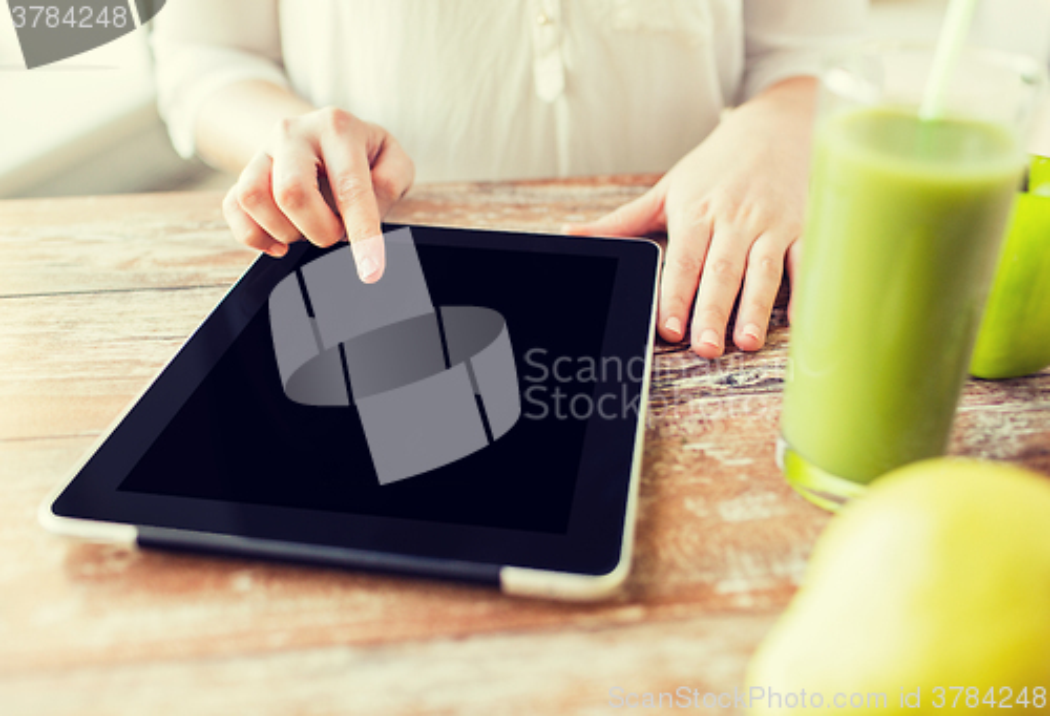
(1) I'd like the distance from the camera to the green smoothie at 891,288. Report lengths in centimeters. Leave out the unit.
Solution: 29.0
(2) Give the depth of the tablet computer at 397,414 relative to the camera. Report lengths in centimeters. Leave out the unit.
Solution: 34.9
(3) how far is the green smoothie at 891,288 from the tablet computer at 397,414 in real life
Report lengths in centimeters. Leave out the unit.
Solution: 16.3
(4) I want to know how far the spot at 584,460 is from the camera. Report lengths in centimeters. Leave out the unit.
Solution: 33.0
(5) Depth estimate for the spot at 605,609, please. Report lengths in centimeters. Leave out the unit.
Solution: 29.6
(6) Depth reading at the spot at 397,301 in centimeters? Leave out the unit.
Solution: 41.3
